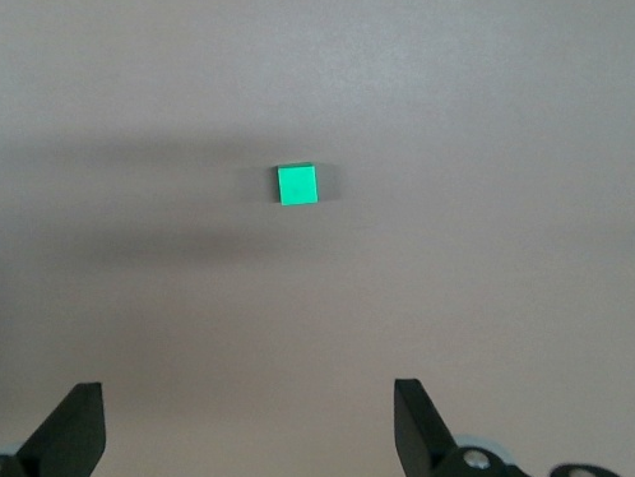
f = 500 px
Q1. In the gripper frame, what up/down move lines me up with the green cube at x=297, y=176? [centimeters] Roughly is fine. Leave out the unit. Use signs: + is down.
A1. -6

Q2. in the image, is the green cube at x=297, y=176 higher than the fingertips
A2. Yes.

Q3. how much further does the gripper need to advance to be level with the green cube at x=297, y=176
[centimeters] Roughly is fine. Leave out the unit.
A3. 32

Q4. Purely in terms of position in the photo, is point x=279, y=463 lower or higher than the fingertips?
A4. Lower.

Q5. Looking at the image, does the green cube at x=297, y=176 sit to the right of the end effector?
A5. Yes.

